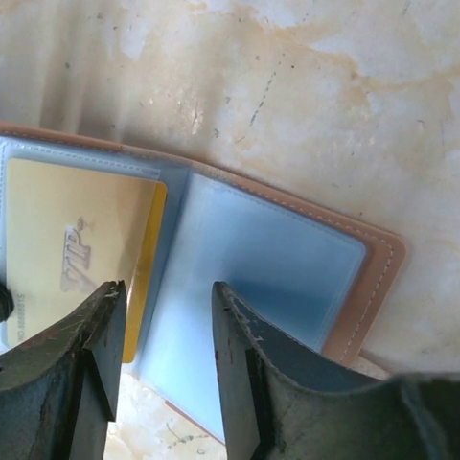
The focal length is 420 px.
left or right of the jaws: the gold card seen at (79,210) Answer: left
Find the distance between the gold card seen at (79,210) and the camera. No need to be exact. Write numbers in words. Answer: one hundred forty-seven millimetres
